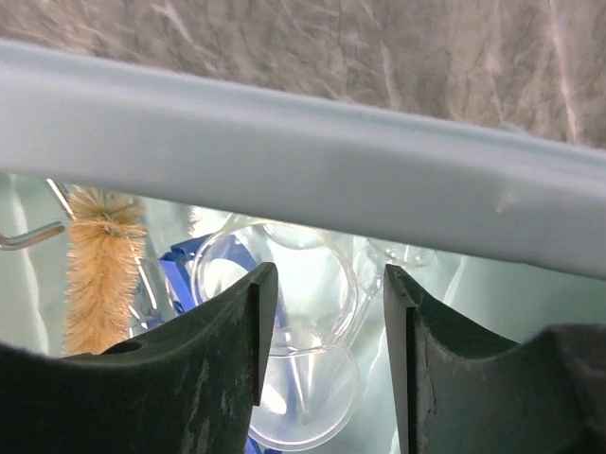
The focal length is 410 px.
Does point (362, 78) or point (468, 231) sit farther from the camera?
It would be point (362, 78).
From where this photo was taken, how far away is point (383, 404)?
Looks like 25.1 cm.
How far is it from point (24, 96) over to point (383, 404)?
Best guess: 24.5 cm.
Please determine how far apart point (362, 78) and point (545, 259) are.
13.5 cm or so.
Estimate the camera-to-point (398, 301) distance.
Point (398, 301) sits about 10.4 cm away.
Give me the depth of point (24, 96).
6.1 cm or so.
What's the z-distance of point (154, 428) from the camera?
I'd say 6.1 cm.
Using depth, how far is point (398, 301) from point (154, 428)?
Around 6.4 cm.
